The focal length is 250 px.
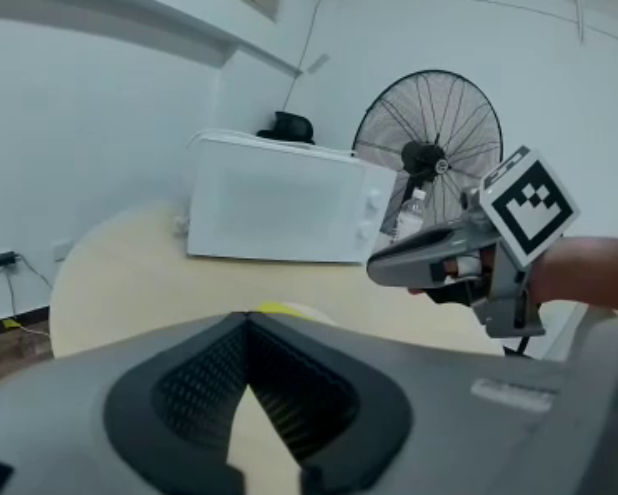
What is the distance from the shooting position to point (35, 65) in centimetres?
37.7

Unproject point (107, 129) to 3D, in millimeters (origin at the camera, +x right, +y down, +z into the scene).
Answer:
(-819, -470, 737)

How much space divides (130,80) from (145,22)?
27.8cm

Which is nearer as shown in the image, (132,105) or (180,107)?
(132,105)

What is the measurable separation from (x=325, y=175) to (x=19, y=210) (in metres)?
1.115

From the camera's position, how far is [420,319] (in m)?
0.542

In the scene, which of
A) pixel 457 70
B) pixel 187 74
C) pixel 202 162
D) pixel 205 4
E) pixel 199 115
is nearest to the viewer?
pixel 202 162

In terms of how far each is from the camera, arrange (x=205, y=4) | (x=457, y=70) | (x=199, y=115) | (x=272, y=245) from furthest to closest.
(x=457, y=70)
(x=199, y=115)
(x=205, y=4)
(x=272, y=245)

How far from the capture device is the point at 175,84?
2.997 ft

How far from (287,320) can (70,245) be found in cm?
124.4

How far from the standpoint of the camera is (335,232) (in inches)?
23.31

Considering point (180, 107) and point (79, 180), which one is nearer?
point (79, 180)

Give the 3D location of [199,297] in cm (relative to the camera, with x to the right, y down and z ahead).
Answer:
(-18.3, 9.2, 40.7)

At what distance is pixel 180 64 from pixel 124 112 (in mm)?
383

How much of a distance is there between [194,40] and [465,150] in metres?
1.392

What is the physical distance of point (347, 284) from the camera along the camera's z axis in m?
0.590

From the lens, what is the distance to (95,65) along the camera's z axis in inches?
22.25

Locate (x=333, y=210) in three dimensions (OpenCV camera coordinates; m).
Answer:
(0.056, -0.079, 0.562)

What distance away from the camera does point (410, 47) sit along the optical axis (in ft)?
4.269

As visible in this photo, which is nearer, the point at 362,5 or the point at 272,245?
the point at 272,245

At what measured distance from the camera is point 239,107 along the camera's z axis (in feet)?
4.122

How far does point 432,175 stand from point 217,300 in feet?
3.556

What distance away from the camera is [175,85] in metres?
0.918
